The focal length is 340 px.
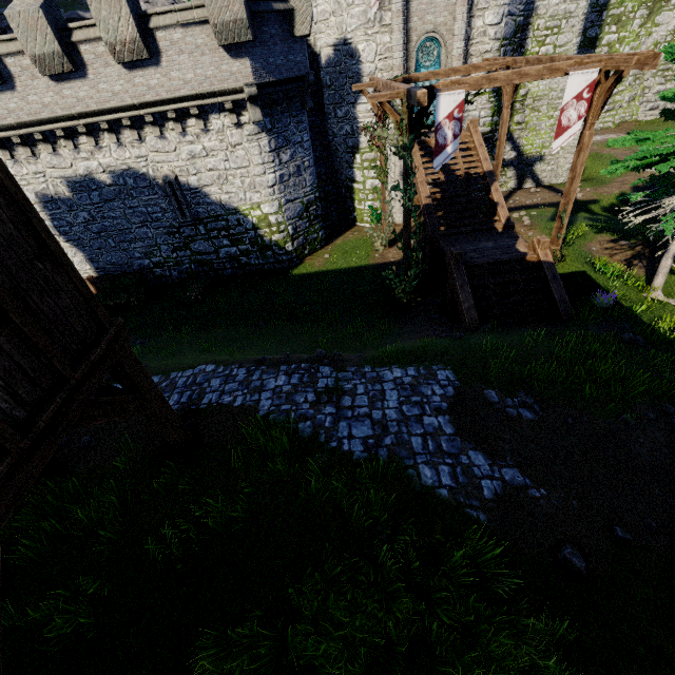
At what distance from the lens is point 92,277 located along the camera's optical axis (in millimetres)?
19156

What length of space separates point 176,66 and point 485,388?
1630 cm

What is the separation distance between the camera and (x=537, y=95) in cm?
2056

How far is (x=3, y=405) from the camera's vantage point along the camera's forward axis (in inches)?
128

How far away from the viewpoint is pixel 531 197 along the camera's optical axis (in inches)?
792

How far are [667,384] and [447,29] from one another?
59.5 ft

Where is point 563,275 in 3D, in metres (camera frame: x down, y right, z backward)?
(-2.37, 8.69, -12.97)

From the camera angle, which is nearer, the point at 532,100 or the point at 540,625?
the point at 540,625

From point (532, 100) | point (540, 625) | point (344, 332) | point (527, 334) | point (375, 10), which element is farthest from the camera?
point (532, 100)

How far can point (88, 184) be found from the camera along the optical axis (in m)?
16.3

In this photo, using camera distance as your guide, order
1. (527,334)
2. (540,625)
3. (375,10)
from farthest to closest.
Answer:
(375,10), (527,334), (540,625)

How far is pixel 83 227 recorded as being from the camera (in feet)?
57.7

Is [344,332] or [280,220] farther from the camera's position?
[280,220]

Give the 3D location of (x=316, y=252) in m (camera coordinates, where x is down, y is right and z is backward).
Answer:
(-5.13, -1.24, -20.38)

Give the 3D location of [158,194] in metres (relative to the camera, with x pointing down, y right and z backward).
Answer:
(-7.08, -8.86, -16.72)

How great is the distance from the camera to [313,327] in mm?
14055

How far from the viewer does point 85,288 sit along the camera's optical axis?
4.37m

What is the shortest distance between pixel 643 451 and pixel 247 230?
17.6m

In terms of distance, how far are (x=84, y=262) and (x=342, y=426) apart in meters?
19.6

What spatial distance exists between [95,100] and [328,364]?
1522cm

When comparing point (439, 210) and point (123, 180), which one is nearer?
point (439, 210)

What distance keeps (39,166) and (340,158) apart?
15315 millimetres

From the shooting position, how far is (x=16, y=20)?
11.9m
